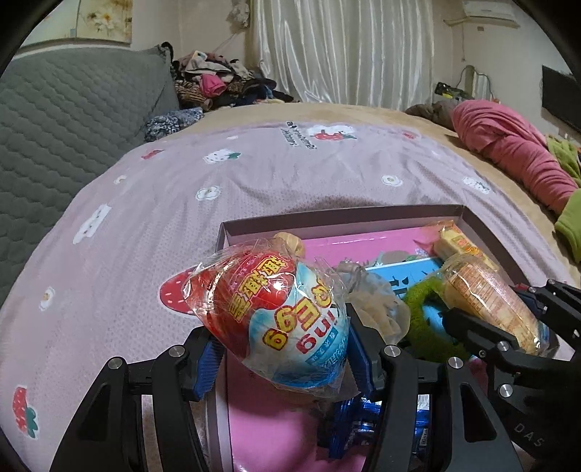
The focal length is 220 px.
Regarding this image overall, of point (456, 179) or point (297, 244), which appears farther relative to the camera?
point (456, 179)

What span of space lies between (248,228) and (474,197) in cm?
38.6

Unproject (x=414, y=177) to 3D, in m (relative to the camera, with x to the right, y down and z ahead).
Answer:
(0.212, -0.118, 0.317)

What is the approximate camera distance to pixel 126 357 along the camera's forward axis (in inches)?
5.08

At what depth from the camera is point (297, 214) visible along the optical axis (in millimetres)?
217

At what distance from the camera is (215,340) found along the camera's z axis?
88mm

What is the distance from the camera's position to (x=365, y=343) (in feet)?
0.263

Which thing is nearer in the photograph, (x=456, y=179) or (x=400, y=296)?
(x=400, y=296)

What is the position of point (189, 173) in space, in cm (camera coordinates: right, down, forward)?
(-16.9, -13.2, 34.8)

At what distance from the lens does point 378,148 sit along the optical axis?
0.423 meters

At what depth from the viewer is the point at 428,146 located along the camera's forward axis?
47.9cm

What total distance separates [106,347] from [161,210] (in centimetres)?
19.6

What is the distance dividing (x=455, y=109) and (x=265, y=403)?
3.575 ft

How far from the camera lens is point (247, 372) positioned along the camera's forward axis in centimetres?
13.4

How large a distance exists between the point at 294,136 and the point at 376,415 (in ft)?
1.758

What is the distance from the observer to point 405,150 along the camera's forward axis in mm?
424

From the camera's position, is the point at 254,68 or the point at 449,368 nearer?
the point at 449,368
